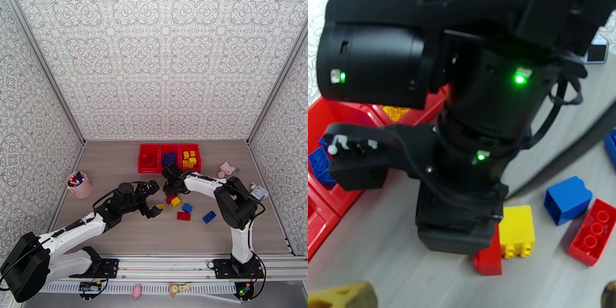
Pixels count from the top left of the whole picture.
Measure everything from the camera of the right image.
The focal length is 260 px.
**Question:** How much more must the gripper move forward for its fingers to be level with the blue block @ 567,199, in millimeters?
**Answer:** 152 mm.

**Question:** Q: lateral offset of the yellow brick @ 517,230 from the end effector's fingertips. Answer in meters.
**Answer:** Right by 0.030 m.

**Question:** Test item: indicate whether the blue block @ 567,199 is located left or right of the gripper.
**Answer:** Right.

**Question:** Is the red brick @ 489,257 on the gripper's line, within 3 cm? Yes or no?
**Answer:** No.

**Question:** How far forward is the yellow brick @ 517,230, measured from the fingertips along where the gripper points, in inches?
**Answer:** 5.0 in.

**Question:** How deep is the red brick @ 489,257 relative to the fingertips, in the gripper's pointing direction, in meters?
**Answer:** 0.105 m.

